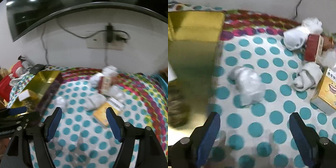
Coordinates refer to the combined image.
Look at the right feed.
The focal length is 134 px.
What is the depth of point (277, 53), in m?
0.295
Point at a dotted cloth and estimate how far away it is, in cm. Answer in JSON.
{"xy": [256, 130], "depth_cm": 19.9}
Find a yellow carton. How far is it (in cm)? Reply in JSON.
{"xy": [328, 95], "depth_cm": 22.3}
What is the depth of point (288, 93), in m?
0.245
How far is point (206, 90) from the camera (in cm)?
21.5
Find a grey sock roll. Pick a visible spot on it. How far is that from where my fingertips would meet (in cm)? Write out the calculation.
Where the fingertips would meet: pixel (254, 112), depth ≈ 13.1 cm
Grey sock roll: pixel (249, 86), depth ≈ 20.3 cm
Forward = object depth − fingertip depth = 20.3 − 13.1 = 7.2 cm
Right of the fingertips ≈ -0.8 cm
Down from the fingertips ≈ -2.1 cm
Distance = √(forward² + right² + down²) = √(7.2² + (-0.8)² + (-2.1)²) = 7.5 cm
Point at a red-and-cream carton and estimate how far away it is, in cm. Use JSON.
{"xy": [314, 48], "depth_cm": 25.9}
